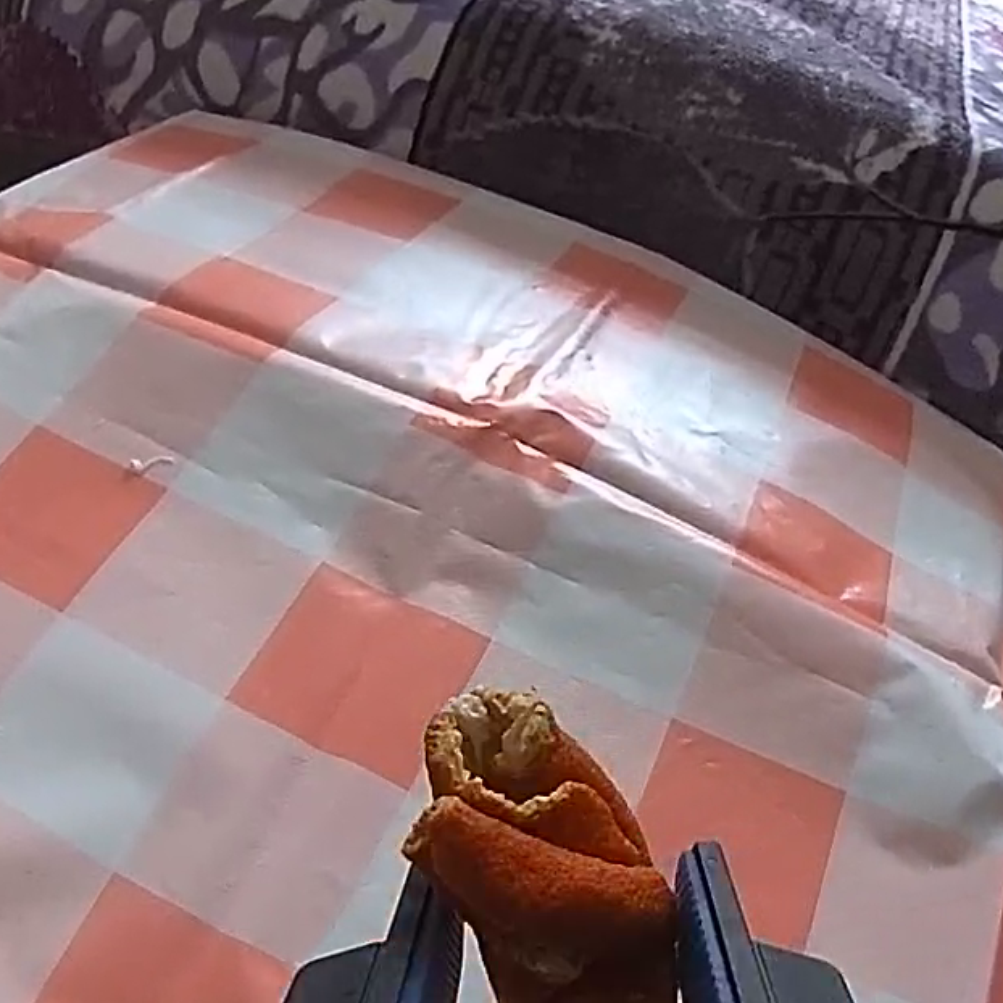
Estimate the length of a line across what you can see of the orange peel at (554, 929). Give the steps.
Real size ≈ 2.3 cm
Edge pixels: (483, 962), (669, 878)
Apparent size = √((669 - 483)² + (962 - 878)²) = 204 px
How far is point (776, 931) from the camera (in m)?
0.254
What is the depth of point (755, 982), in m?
0.087
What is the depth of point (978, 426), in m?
0.451
